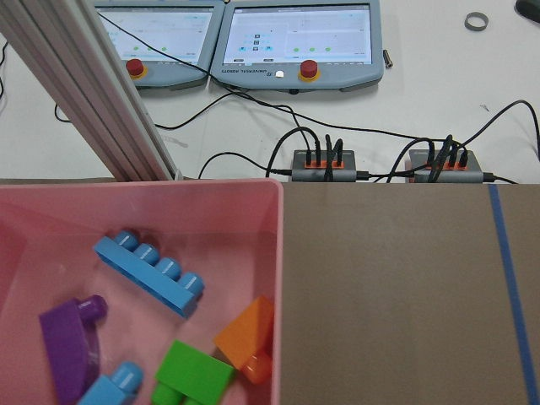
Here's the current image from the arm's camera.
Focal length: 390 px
Vertical direction of the purple block at (68, 326) from the blue block at (132, 259) in the frame: down
To sit at the horizontal centre of the frame, the purple block at (68, 326) should move right.
To sit at the horizontal centre of the frame, the blue block at (132, 259) should move right.
